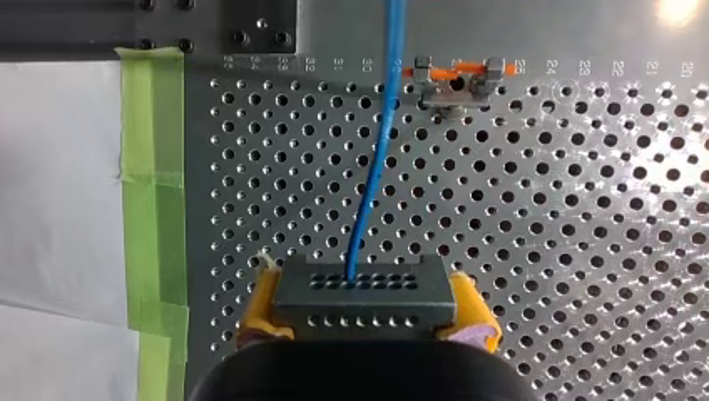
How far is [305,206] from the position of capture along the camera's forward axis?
366 millimetres

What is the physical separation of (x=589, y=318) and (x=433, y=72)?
0.802 feet

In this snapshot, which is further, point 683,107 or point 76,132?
point 76,132

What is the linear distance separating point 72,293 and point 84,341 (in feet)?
0.136

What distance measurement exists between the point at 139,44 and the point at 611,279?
371 millimetres

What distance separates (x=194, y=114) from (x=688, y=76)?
1.081ft

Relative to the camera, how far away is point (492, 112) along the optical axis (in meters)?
0.335

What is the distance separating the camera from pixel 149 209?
0.387 meters

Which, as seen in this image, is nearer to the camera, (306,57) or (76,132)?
(306,57)

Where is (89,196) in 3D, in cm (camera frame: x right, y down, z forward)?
(-20.8, -1.4, 39.5)

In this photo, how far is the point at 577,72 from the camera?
32.3 cm

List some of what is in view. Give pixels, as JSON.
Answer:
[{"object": "connector", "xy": [365, 294]}, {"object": "small metal fitting", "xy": [455, 82]}]

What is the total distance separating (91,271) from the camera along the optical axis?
404 mm

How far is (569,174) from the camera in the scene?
0.333m

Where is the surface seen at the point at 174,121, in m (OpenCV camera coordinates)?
(-0.135, -0.069, 0.374)

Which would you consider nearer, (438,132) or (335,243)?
(438,132)

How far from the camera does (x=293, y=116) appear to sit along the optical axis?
361 mm

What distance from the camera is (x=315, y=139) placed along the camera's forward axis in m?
0.358
